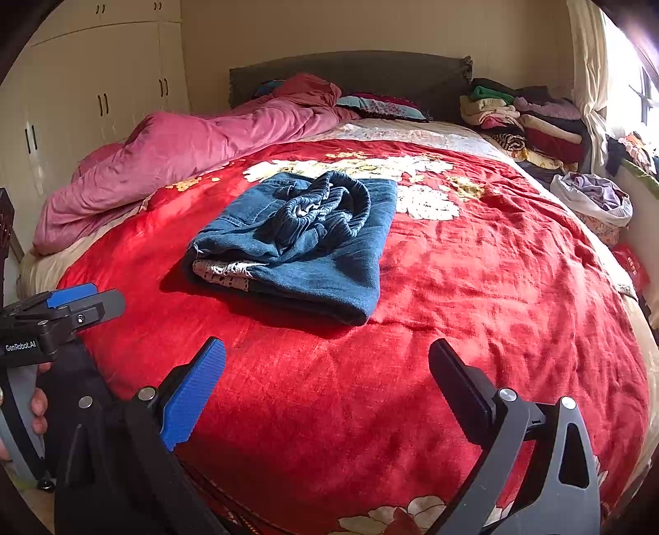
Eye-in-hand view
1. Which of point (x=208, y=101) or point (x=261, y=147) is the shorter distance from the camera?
point (x=261, y=147)
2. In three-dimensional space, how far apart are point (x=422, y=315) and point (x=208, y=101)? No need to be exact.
304 cm
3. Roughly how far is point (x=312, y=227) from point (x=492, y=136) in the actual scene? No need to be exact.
163 cm
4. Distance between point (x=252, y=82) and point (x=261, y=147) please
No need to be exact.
177 cm
